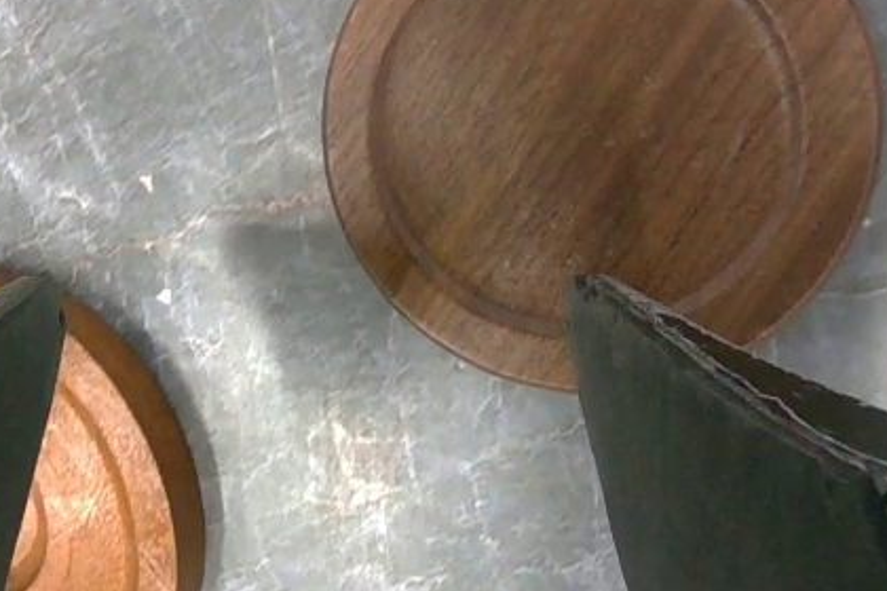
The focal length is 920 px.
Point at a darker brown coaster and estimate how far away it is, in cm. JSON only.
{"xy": [602, 83], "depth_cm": 15.0}
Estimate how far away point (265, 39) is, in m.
0.177
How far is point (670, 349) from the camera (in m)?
0.107
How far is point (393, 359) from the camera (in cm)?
17.3
